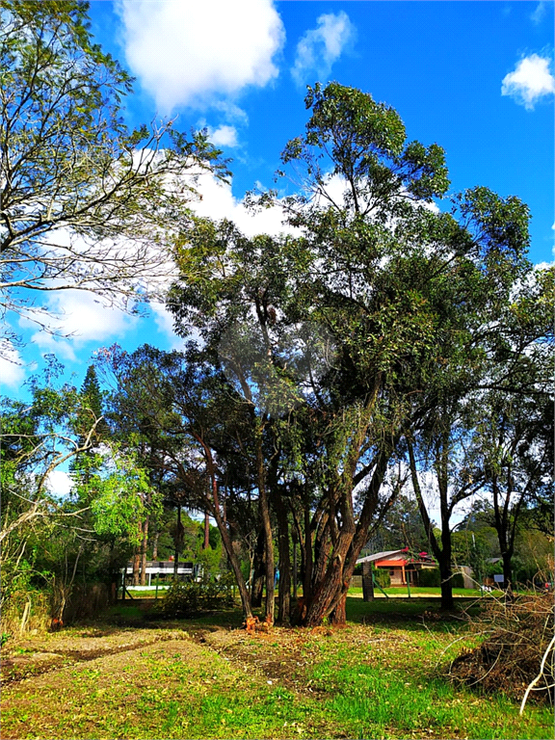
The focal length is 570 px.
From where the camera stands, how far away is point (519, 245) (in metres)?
10.4

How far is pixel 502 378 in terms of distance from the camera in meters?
11.1

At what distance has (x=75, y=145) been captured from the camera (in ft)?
20.6

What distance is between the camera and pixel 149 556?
37000 millimetres

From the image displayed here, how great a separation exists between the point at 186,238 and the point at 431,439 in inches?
240

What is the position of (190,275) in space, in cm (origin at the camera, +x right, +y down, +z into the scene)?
(-117, -127, 757)

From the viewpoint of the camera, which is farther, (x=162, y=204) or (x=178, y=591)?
(x=178, y=591)

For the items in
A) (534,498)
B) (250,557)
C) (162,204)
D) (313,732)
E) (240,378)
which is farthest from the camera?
(250,557)

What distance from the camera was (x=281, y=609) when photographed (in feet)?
39.4

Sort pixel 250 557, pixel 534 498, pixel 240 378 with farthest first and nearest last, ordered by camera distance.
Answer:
pixel 250 557
pixel 534 498
pixel 240 378

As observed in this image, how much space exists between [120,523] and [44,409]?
278 centimetres

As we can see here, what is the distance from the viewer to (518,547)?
25.8 m

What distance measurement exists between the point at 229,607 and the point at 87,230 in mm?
13376

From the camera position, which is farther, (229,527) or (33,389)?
(229,527)

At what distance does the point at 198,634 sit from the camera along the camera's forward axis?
10.8m

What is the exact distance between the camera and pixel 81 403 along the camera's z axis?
10133 millimetres

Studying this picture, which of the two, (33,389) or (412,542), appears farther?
(412,542)

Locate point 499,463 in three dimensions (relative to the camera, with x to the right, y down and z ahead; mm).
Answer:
(4446, 1880, 11336)

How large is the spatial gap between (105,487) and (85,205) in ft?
13.1

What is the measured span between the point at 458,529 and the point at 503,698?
1396 centimetres

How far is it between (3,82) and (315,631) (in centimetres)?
962

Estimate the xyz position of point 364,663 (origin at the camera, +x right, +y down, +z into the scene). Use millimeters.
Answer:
(1146, 3857, 7445)

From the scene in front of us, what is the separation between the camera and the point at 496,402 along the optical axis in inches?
449
